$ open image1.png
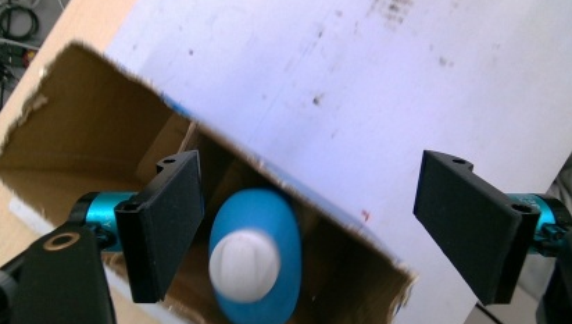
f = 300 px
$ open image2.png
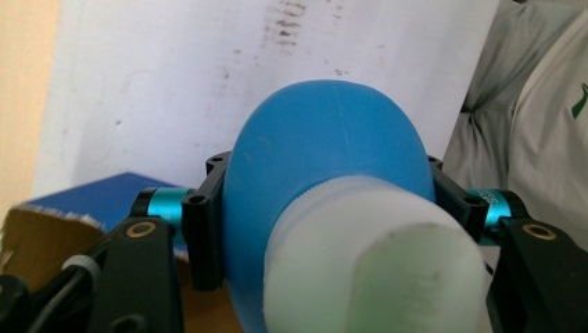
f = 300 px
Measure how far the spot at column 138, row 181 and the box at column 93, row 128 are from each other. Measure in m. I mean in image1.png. 0.098
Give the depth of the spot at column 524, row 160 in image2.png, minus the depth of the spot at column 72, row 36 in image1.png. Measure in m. 0.077
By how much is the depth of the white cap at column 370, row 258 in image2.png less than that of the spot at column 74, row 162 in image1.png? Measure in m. 0.195
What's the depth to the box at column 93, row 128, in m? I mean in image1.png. 0.245
